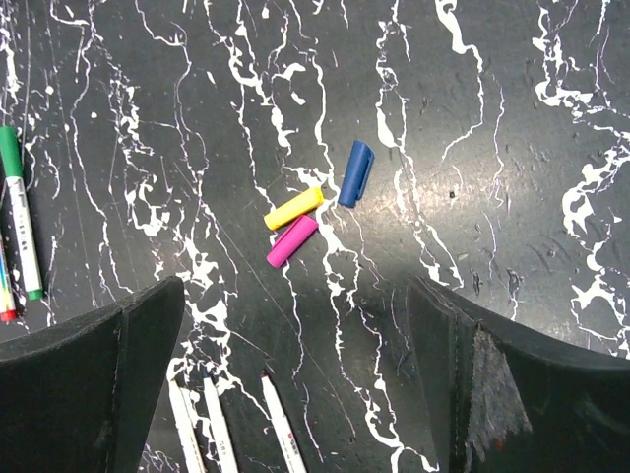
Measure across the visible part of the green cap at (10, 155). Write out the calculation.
True span ≈ 4.0 cm
Edge pixels: (6, 126), (13, 175)
Span in pixels = √((13 - 6)² + (175 - 126)²) = 49 px
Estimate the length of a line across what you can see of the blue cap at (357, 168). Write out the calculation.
True span ≈ 4.1 cm
Edge pixels: (347, 206), (365, 144)
Span in pixels = √((365 - 347)² + (206 - 144)²) = 65 px
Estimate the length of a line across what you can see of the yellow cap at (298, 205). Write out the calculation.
True span ≈ 4.2 cm
Edge pixels: (266, 223), (321, 193)
Span in pixels = √((321 - 266)² + (223 - 193)²) = 63 px
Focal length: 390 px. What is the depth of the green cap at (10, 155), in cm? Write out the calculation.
Depth = focal length × true span / span in pixels = 390 × 4.0 / 49 = 31.8 cm
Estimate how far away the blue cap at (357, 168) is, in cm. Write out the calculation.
Depth = focal length × true span / span in pixels = 390 × 4.1 / 65 = 24.6 cm
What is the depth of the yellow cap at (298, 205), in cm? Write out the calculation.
Depth = focal length × true span / span in pixels = 390 × 4.2 / 63 = 26.0 cm
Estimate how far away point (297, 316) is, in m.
0.265
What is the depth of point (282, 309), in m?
0.268
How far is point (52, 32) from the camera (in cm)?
31.1
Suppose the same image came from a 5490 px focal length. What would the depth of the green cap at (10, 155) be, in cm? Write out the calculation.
Depth = focal length × true span / span in pixels = 5490 × 4.0 / 49 = 448.2 cm
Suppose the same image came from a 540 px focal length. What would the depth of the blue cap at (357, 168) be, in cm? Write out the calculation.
Depth = focal length × true span / span in pixels = 540 × 4.1 / 65 = 34.1 cm
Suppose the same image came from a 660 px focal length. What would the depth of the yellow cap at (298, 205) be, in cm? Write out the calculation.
Depth = focal length × true span / span in pixels = 660 × 4.2 / 63 = 44.0 cm
